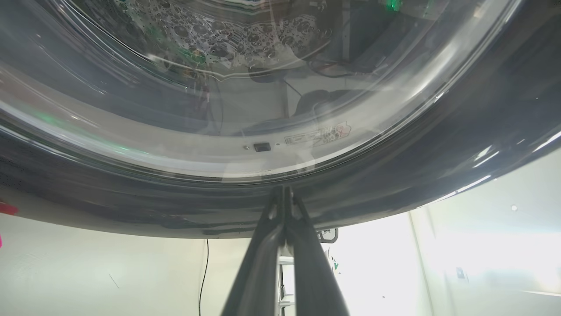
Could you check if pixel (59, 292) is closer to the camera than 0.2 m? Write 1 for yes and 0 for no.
0
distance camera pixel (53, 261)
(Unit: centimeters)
Roughly 41.6 cm.
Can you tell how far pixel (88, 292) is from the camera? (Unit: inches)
Roughly 18.9 in.
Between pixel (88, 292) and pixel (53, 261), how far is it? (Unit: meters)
Roughly 0.120 m.
